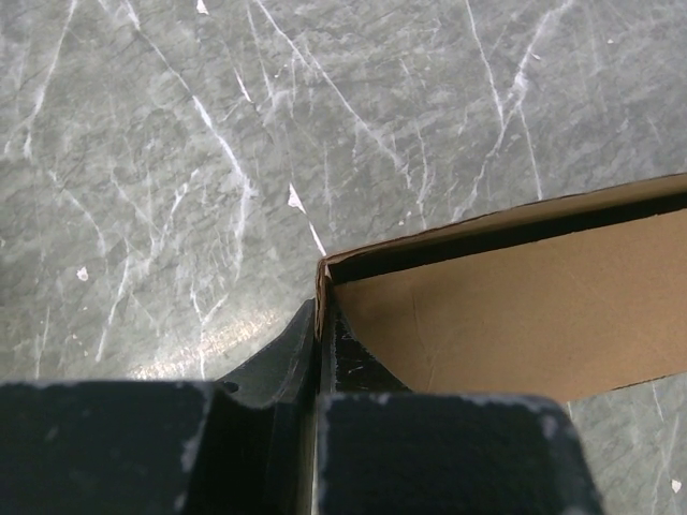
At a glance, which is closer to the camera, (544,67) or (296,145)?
(296,145)

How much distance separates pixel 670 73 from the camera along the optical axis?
0.393 metres

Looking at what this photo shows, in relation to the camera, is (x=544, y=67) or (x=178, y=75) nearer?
(x=178, y=75)

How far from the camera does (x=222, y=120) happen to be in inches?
13.96

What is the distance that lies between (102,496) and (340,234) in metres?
0.320

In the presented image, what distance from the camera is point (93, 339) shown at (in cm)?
32.1

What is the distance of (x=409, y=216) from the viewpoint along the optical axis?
35.3cm

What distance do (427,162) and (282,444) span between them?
335mm

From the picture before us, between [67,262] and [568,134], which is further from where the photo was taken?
[568,134]

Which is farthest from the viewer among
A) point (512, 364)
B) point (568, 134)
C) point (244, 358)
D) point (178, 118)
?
point (568, 134)

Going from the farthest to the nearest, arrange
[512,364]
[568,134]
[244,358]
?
[568,134] → [244,358] → [512,364]

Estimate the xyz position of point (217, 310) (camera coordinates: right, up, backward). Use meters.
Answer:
(-0.098, -0.040, -0.331)

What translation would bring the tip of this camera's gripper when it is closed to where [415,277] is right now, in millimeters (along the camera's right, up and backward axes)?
(33, 11, -3)

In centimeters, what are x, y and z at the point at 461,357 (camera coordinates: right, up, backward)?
(4.3, -3.5, -15.0)

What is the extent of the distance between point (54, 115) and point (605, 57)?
49.4 centimetres

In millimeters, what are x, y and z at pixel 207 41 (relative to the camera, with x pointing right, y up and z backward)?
(-118, 192, -365)

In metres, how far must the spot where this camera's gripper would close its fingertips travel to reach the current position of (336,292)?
0.008

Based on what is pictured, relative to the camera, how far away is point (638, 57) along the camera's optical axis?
0.393 metres

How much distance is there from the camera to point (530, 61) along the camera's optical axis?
38.4 centimetres

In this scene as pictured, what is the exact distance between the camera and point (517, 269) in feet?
0.507

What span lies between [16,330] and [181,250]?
5.40 inches

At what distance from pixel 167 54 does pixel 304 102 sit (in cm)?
12.5

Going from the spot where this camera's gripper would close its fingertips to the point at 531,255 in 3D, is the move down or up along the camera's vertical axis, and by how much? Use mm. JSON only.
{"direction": "up", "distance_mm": 19}

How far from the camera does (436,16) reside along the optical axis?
15.13 inches

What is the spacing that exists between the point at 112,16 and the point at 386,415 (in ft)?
1.470

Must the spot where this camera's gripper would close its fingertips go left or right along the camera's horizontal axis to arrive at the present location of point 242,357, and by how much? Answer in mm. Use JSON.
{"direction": "left", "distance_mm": 72}

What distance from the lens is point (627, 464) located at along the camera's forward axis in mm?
334
